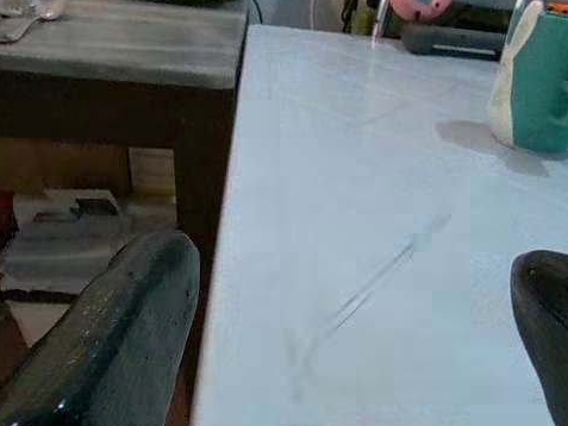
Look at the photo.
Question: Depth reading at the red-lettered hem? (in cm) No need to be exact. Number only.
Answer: No red-lettered hem visible.

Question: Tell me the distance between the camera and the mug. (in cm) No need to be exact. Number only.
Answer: 32

